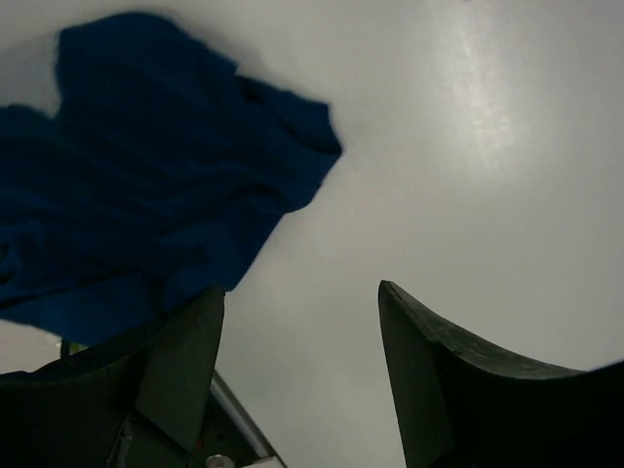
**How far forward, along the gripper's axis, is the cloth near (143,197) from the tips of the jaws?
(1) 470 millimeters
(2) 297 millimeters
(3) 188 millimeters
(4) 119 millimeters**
4

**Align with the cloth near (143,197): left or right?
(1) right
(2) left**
2

